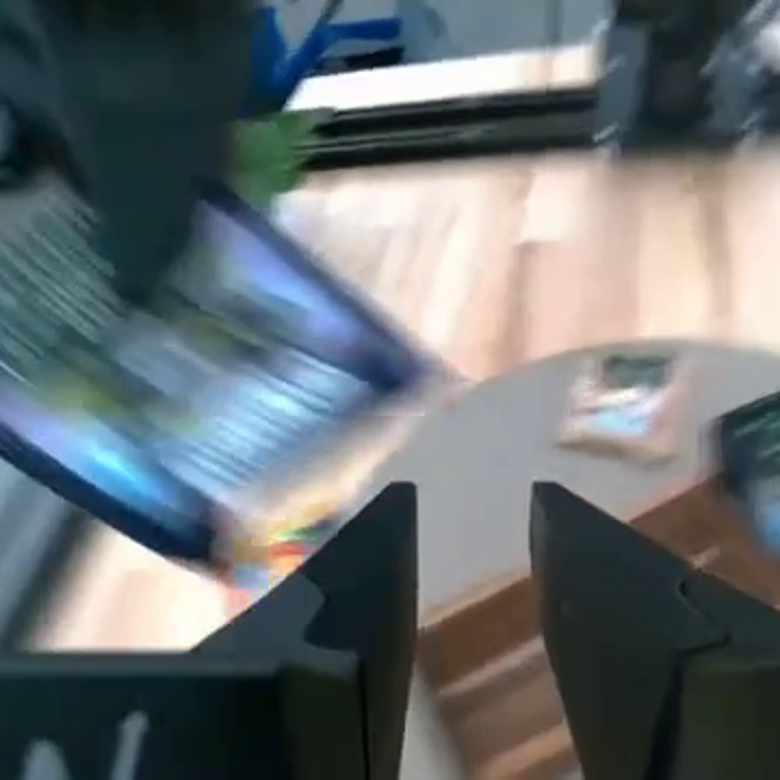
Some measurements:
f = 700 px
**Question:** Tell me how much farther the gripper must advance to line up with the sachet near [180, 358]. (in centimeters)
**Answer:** roughly 2.2 cm

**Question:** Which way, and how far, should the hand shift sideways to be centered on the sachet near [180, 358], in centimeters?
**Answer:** left by 5.1 cm

